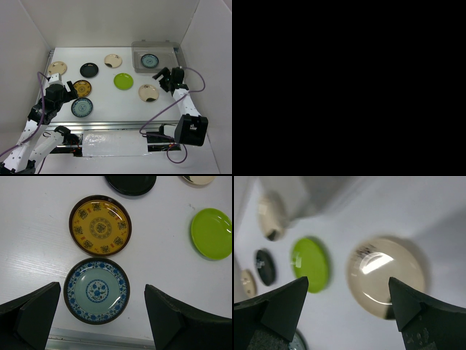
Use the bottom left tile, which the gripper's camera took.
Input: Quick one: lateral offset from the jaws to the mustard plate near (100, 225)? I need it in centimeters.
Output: 1.3 left
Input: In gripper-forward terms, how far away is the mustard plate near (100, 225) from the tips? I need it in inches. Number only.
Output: 9.7
